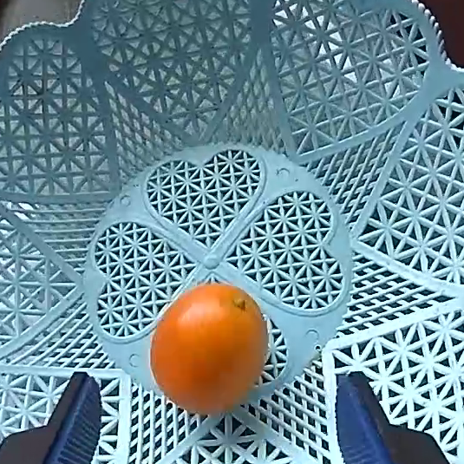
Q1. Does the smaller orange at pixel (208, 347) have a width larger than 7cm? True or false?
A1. False

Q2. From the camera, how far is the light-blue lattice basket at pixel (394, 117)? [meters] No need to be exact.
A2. 0.19m

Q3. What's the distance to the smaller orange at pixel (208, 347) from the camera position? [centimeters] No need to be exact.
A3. 15cm

